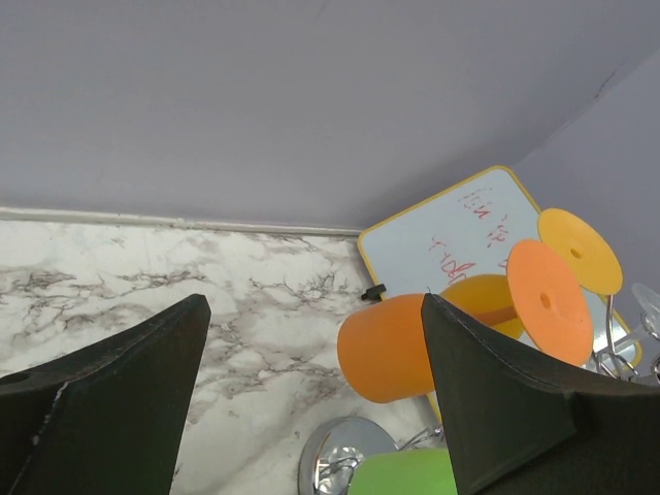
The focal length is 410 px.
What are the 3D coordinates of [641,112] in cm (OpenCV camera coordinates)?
(47.3, -21.4, 61.3)

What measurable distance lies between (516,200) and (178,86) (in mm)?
510

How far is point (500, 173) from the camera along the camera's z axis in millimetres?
657

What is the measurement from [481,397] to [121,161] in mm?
453

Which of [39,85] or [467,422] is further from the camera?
[39,85]

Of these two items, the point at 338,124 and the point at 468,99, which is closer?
the point at 338,124

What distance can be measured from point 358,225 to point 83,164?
0.453 metres

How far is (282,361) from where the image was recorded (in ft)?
1.670

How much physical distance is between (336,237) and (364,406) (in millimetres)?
290

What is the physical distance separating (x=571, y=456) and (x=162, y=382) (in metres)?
0.095

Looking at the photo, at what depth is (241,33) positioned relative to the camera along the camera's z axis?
1.168 ft

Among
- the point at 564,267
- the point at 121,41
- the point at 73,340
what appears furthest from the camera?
the point at 73,340

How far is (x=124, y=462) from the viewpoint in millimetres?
89

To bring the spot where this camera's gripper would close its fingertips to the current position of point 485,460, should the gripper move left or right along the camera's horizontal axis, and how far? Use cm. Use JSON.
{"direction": "right", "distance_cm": 4.1}

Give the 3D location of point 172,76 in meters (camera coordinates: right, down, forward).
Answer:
(-0.148, -0.162, 0.369)

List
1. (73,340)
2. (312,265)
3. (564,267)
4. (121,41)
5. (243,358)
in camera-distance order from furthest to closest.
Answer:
(312,265)
(243,358)
(73,340)
(121,41)
(564,267)

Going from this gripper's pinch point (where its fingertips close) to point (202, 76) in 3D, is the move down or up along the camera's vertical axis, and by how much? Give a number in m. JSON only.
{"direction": "up", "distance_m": 0.185}

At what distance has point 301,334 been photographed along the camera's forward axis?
1.799 feet

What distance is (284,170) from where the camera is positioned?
0.547 metres

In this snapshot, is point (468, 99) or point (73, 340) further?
point (468, 99)

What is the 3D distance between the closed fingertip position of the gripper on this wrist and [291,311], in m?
0.420

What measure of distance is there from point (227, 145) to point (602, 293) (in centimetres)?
39.5

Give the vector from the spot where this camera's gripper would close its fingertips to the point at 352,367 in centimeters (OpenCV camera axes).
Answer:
(2.1, 7.0, 16.1)

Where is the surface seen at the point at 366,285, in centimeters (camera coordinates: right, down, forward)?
(5.5, 5.5, 67.8)

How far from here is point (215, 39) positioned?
352 millimetres

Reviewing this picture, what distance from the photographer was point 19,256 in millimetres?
411

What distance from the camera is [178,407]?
0.393ft
